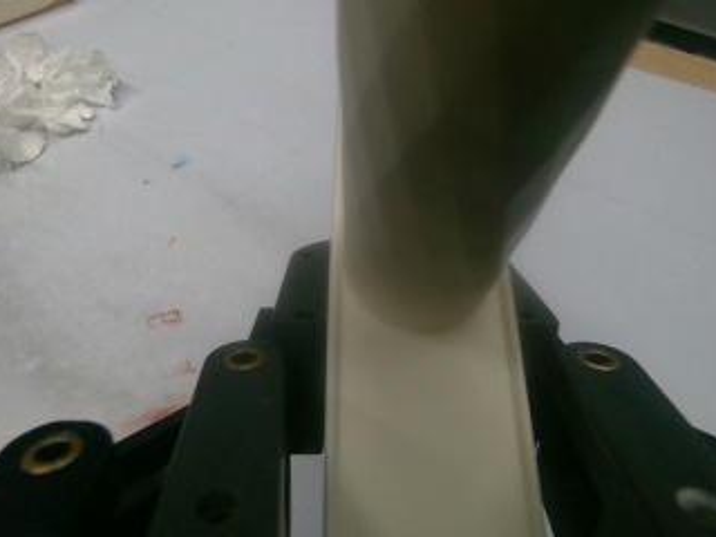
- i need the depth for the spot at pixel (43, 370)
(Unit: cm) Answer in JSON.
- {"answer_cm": 19.6}
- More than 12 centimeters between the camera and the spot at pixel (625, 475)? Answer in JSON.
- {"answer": false}
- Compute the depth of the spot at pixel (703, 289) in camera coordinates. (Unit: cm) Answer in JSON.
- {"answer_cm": 23.3}
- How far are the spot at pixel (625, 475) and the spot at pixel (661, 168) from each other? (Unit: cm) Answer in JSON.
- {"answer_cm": 28.9}
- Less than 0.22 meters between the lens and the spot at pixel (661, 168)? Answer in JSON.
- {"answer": false}
